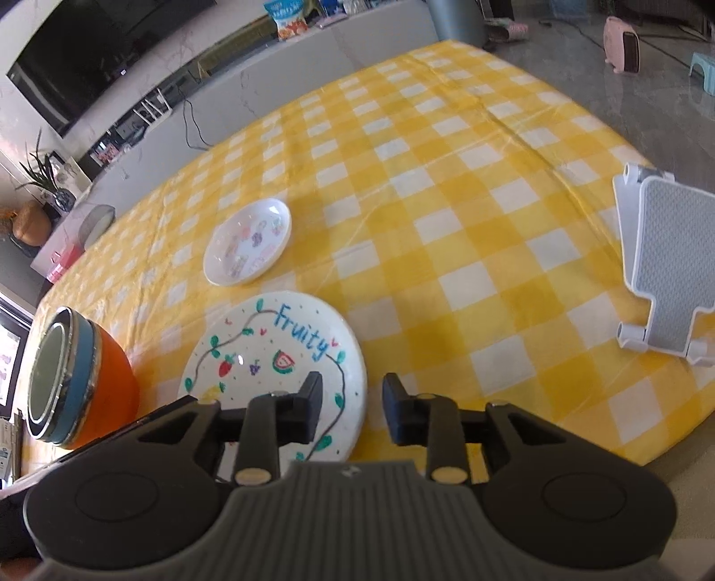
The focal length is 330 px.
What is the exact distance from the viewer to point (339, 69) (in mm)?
1348

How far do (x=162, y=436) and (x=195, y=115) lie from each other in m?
1.785

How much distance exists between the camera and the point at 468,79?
32.7 cm

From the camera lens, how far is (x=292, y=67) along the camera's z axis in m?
1.302

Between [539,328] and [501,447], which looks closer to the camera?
[501,447]

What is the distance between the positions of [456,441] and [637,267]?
15.2 cm

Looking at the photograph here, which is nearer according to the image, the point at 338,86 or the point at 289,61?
the point at 338,86

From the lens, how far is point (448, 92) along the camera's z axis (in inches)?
12.72

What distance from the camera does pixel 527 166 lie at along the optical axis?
0.752ft

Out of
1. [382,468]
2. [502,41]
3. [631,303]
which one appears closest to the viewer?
[382,468]

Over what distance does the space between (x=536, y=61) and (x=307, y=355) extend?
154.9 centimetres

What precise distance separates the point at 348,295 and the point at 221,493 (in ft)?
0.620

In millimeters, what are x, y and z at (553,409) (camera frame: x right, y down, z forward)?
(105, 57, 147)

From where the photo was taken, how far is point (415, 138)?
0.297 m

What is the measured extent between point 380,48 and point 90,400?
5.667ft

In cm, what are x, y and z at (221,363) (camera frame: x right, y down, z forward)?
(-9.4, 4.5, 22.7)

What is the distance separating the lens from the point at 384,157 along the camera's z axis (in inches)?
11.75

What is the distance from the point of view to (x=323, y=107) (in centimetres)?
41.0

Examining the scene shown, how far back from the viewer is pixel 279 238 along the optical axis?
28.9cm

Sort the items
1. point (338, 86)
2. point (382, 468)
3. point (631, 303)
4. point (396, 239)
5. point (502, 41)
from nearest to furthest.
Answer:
point (382, 468), point (631, 303), point (396, 239), point (338, 86), point (502, 41)

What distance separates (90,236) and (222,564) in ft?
6.006

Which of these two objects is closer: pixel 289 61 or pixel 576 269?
pixel 576 269

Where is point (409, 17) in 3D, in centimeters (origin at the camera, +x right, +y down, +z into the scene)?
(27.2, -134.9, 115.0)
